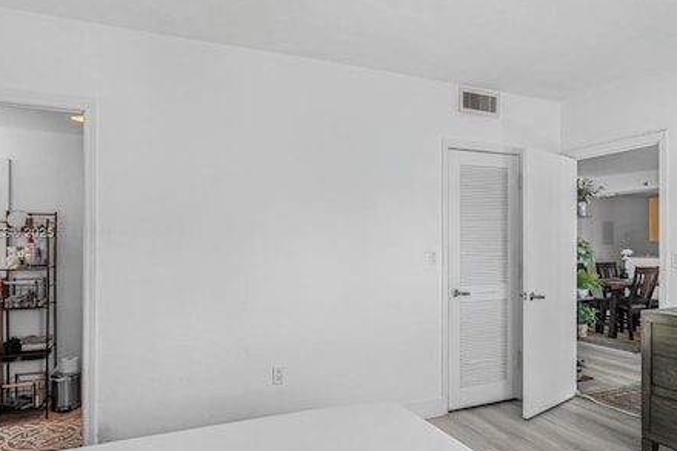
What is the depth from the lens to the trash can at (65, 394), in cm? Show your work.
Opposite edges: (65, 372), (65, 412)
Physical span across the line of sight ≈ 31.0 cm
Apparent span = 412 − 372 = 40 px
Focal length ≈ 470 px
Depth = focal length × physical span / apparent span = 470 × 31.0 / 40 = 364.2 cm
